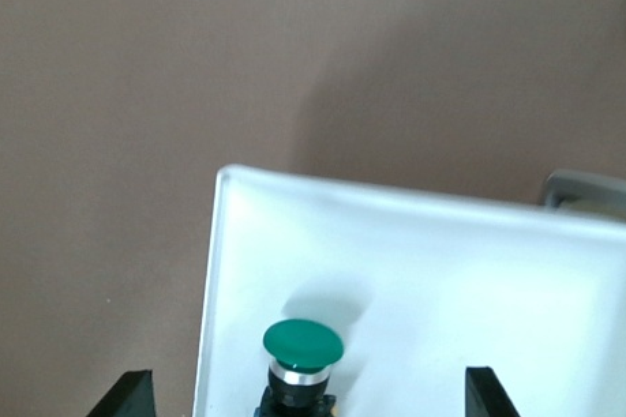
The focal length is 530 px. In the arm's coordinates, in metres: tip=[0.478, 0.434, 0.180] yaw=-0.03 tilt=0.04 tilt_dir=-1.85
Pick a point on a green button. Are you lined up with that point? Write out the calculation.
Green button: at (306, 346)
Where the gripper would land: (322, 276)
Error right in the image ~ -0.007 m
Error up in the image ~ -0.027 m
Image right, in the arm's axes = (cos(yaw), sin(yaw)) = (cos(-0.03), sin(-0.03)) = (1.000, -0.030)
Image up, in the arm's axes = (-sin(yaw), cos(yaw)) = (0.030, 1.000)
Move = error right * image right + error up * image up = -0.007 * (1.000, -0.030) + (-0.027) * (0.030, 1.000) = (-0.008, -0.027) m
Target = tip + move = (0.478, 0.434) + (-0.008, -0.027) = (0.470, 0.407) m
Length of the move = sqrt((-0.008)**2 + (-0.027)**2) = 0.028 m
Lined up (within 0.02 m)? 0.028 >= 0.02, so no
